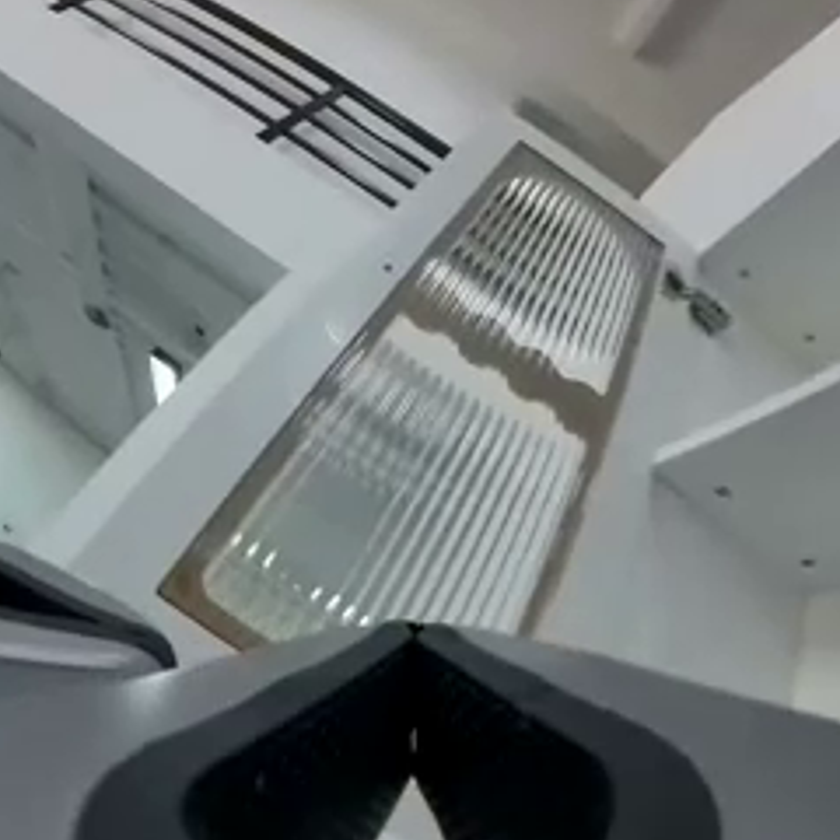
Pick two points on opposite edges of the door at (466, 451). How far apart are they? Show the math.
True size ≈ 21.0 cm
Edges: (337, 360), (577, 530)
Size in the image = √((577 - 337)² + (530 - 360)²) = 294 px
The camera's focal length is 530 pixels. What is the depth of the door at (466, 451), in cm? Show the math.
Depth = focal length · true size / size in the image = 530 · 21.0 / 294 = 37.9 cm
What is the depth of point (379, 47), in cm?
314.7
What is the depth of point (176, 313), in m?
2.84
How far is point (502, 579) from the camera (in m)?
0.33
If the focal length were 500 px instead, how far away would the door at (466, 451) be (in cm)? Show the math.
Depth = focal length · true size / size in the image = 500 · 21.0 / 294 = 35.7 cm
